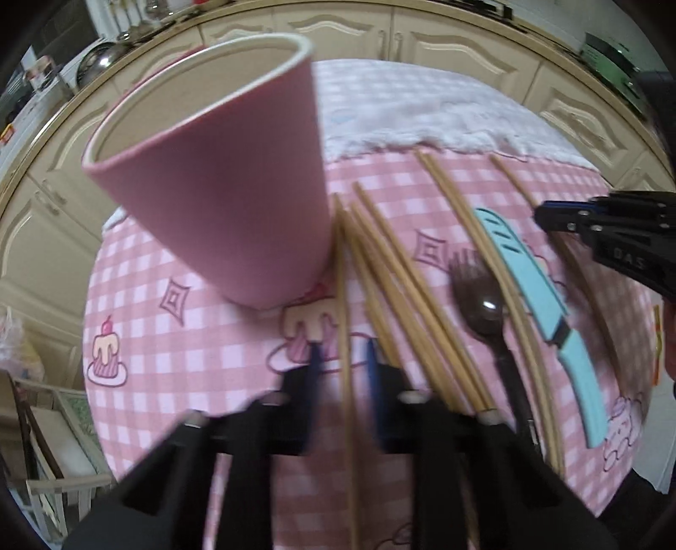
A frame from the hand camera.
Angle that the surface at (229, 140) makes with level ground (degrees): 89°
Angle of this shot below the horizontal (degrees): 68°
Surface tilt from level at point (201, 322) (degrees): 0°
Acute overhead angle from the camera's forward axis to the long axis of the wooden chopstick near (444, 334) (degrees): 22°
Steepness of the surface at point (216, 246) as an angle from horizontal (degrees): 89°
